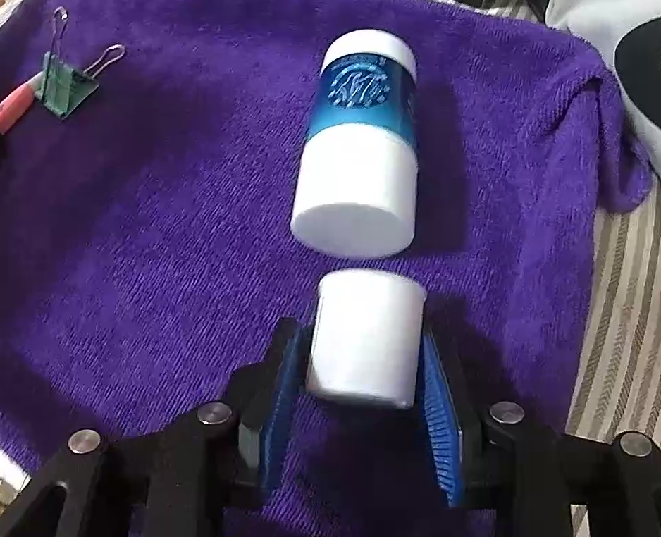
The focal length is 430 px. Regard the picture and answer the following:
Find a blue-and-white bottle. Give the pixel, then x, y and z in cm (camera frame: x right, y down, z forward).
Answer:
[362,144], at (0.9, -3.5, 11.7)

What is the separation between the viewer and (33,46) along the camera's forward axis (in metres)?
0.20

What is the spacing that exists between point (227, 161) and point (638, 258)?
166mm

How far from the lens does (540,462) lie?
0.06 meters

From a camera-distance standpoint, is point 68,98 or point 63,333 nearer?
point 63,333

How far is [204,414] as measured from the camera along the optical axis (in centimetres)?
8.1

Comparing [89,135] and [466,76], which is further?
[89,135]

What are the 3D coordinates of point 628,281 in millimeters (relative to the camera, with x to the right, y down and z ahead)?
(111, 8, 134)

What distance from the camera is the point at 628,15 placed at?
115 mm

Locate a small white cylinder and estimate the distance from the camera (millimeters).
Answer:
[366, 341], 105 millimeters

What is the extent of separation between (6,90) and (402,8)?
0.791ft

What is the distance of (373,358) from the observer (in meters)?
0.10

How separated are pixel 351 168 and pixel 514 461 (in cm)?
8.2

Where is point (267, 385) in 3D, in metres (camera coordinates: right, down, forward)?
(-0.013, 0.025, 0.089)

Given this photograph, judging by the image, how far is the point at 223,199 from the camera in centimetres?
15.5

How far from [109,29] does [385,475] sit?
26.1 centimetres

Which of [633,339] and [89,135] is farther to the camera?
[89,135]

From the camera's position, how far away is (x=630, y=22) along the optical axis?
0.12 metres

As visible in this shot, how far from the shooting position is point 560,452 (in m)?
0.07
